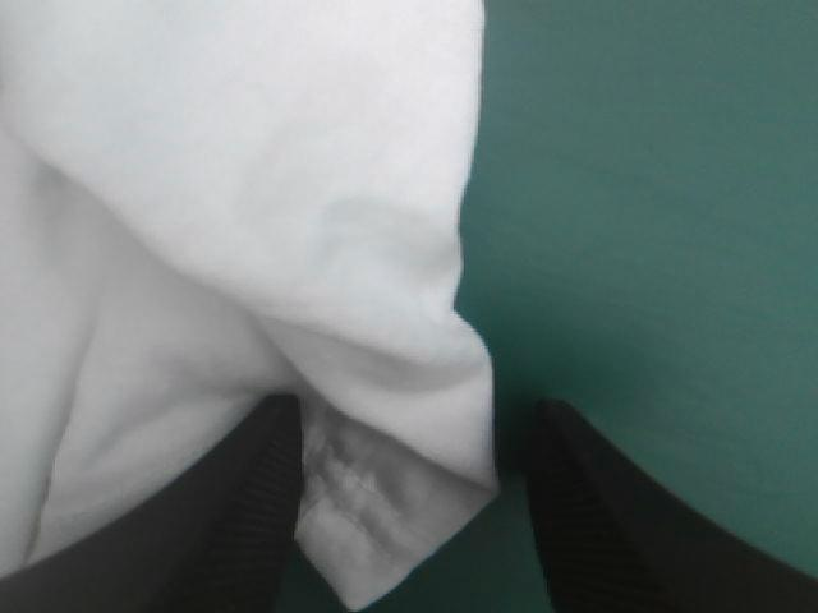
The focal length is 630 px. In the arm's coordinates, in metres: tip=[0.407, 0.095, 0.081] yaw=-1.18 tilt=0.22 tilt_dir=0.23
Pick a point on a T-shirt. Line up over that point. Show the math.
T-shirt: pixel (385, 512)
Going straight down, the gripper lands at: (414, 442)
Error right in the picture ≈ -0.006 m
Error up in the picture ≈ -0.014 m
Picture right, in the arm's axes = (cos(yaw), sin(yaw)) = (cos(-1.18), sin(-1.18)) = (0.381, -0.925)
Picture up, in the arm's axes = (-sin(yaw), cos(yaw)) = (0.925, 0.381)
Move = error right × picture right + error up × picture up = -0.006 × (0.381, -0.925) + (-0.014) × (0.925, 0.381) = (-0.015, 0.000) m
New position = tip + move = (0.407, 0.095) + (-0.015, 0.000) = (0.392, 0.095) m
Length of the move = √((-0.015)² + 0.000²) = 0.015 m
Lined up before the move (within 0.02 m)? 0.015 < 0.02, so yes
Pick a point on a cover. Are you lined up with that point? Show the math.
Cover: pixel (307, 166)
Going straight down, the gripper lands at: (414, 442)
Error right in the picture ≈ -0.020 m
Error up in the picture ≈ 0.052 m
Picture right, in the arm's axes = (cos(yaw), sin(yaw)) = (cos(-1.18), sin(-1.18)) = (0.381, -0.925)
Picture up, in the arm's axes = (-sin(yaw), cos(yaw)) = (0.925, 0.381)
Move = error right × picture right + error up × picture up = -0.020 × (0.381, -0.925) + 0.052 × (0.925, 0.381) = (0.040, 0.038) m
New position = tip + move = (0.407, 0.095) + (0.040, 0.038) = (0.447, 0.133) m
Length of the move = √(0.040² + 0.038²) = 0.055 m
Lined up (within 0.02 m)? 0.055 ≥ 0.02, so no
